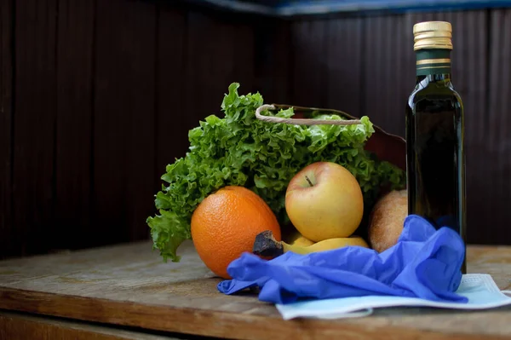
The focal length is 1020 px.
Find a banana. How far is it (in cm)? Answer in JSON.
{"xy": [282, 247], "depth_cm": 94.6}
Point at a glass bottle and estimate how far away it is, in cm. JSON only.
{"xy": [435, 134], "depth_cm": 94.6}
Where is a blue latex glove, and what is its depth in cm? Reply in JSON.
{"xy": [360, 269], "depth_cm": 88.8}
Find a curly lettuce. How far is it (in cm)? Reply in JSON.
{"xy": [256, 162], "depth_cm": 102.8}
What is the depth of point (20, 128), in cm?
121.6
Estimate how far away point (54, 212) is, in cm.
127.7
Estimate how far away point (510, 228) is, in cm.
152.4
